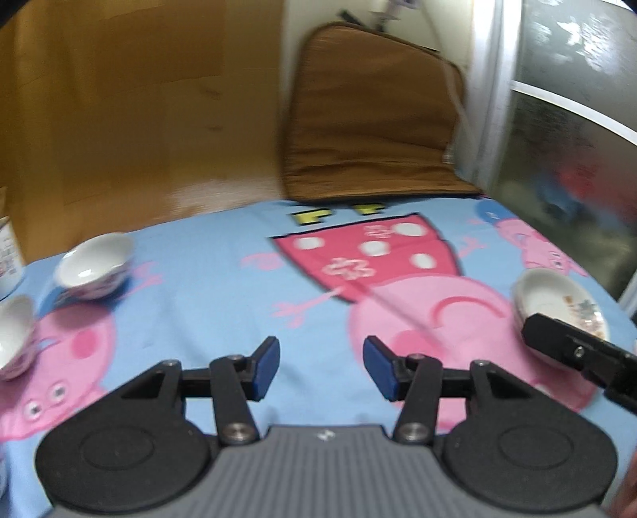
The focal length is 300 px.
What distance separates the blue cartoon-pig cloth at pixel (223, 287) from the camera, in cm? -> Approximately 25.9 centimetres.
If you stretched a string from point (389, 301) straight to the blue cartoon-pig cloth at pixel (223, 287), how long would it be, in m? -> Approximately 0.149 metres.
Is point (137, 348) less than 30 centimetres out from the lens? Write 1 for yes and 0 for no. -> 1
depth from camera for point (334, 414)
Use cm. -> Approximately 17.0 centimetres.
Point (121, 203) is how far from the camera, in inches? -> Approximately 13.9 inches.
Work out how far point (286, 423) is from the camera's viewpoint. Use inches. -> Approximately 6.4 inches.
